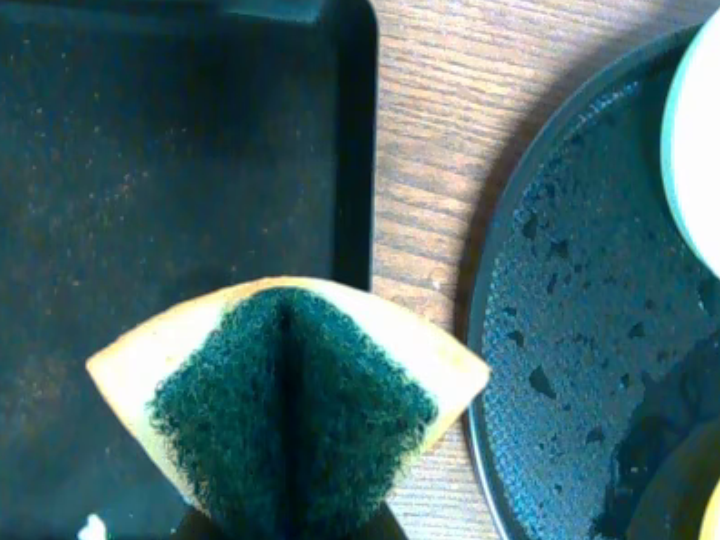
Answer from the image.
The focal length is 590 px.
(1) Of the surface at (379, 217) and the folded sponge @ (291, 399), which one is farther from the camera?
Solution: surface at (379, 217)
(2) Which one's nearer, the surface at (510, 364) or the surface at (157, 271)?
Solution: surface at (157, 271)
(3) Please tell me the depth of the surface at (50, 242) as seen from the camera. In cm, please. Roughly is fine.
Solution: 25
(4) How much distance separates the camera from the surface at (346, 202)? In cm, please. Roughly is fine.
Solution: 28
